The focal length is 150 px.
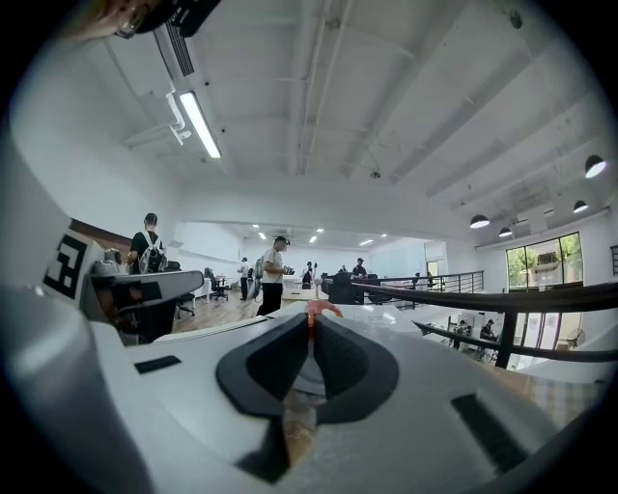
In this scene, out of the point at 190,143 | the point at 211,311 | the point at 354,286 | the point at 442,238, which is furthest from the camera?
the point at 442,238

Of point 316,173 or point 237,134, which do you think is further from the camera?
point 316,173

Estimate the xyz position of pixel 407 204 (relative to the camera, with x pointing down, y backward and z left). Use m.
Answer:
(-1.128, -3.677, -2.820)

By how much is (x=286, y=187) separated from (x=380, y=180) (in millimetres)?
2494

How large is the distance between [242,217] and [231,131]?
172.2 cm

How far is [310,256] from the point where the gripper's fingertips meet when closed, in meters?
5.472

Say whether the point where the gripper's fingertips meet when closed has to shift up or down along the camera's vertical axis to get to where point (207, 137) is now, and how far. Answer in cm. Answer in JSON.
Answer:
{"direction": "up", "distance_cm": 152.6}

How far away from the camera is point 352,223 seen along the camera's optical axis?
335.3 cm

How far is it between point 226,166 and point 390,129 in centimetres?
343.7

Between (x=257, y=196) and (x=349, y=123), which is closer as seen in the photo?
(x=349, y=123)

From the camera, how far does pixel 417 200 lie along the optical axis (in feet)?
12.315

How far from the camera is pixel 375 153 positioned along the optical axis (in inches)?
108.34

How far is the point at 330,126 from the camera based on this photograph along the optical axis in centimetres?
217.5

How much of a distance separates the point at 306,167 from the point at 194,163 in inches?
100.59

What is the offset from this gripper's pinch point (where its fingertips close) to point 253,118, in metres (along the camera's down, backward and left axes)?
(-2.082, -1.733, 0.917)

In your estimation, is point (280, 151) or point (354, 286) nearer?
point (354, 286)

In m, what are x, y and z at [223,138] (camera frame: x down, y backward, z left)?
(-1.939, -2.111, 1.608)

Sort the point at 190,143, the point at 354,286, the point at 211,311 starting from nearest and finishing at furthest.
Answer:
the point at 354,286, the point at 190,143, the point at 211,311

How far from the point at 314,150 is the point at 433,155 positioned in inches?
106.14

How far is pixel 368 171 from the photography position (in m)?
3.213

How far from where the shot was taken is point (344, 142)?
98.64 inches

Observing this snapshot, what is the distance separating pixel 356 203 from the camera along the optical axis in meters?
3.441

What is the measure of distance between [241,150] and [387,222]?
148.86 inches

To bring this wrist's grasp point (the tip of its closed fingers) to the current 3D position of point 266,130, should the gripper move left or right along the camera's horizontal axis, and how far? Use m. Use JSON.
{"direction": "left", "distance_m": 0.771}

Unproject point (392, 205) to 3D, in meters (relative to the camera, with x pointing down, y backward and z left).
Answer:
(-1.007, -3.587, -2.230)

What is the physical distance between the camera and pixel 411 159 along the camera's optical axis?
2731 millimetres

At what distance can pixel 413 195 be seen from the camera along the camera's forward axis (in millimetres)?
3757
